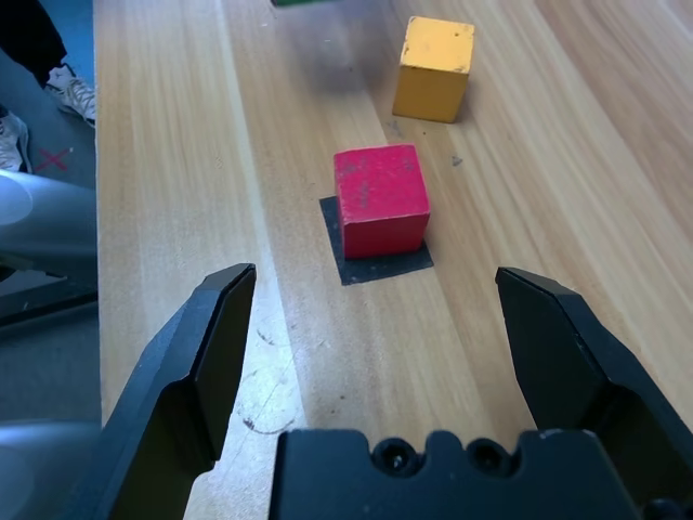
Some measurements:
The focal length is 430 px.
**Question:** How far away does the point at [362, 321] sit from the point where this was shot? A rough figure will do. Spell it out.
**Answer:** Twenty-one centimetres

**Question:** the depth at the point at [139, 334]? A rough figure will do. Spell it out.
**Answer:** Twenty-one centimetres

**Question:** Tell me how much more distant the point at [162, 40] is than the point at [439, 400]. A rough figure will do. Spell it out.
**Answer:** Ten centimetres

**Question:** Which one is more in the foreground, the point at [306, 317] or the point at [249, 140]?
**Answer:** The point at [306, 317]

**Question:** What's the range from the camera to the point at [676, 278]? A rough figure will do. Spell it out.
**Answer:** Twenty-two centimetres

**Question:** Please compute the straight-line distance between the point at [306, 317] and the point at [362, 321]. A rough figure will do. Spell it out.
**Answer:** Three centimetres

